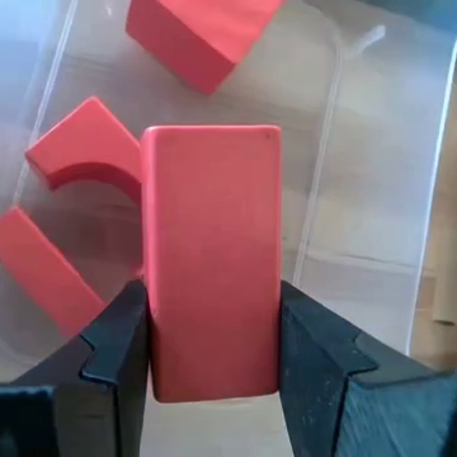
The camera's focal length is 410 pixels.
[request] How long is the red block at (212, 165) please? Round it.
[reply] 6 cm
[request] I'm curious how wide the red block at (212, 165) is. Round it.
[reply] 3 cm
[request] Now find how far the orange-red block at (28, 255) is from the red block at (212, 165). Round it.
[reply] 6 cm
